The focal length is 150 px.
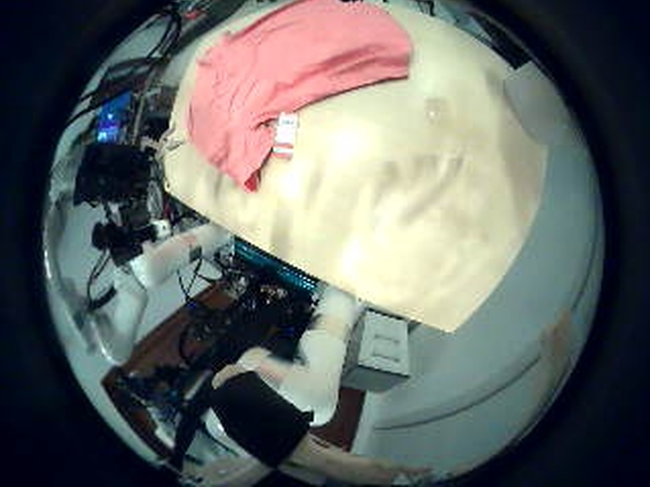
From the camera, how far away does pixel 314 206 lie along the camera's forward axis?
0.307 metres

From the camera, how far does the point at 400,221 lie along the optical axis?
26.7 centimetres

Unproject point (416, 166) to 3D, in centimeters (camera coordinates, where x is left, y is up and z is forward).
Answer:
(-15.8, 13.1, 22.1)

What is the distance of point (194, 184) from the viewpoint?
393 millimetres

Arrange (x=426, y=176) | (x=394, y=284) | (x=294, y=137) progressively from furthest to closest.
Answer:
(x=394, y=284) > (x=294, y=137) > (x=426, y=176)

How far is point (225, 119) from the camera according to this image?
0.902ft

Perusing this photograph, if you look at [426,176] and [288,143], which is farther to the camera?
[288,143]

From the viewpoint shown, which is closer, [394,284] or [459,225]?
[459,225]

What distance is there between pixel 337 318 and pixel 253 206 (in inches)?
12.76

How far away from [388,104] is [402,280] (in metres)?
0.343

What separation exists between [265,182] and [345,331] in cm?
36.2

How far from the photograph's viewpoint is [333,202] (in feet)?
0.959

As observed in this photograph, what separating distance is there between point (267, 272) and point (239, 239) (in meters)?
0.153

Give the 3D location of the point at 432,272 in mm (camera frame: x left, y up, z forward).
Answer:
(-228, -61, 282)

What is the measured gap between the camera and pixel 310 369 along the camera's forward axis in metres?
0.194

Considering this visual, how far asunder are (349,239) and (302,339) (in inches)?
8.60

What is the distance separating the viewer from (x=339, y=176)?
26.9 cm

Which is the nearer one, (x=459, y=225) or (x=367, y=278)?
(x=459, y=225)

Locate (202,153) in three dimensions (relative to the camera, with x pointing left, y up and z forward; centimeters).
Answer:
(36.8, 26.9, 33.5)

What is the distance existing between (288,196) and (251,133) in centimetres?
16.7

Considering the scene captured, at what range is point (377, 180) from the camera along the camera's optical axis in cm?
25.1

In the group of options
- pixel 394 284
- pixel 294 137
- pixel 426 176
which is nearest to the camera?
pixel 426 176

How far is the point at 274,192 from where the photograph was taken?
1.055 ft
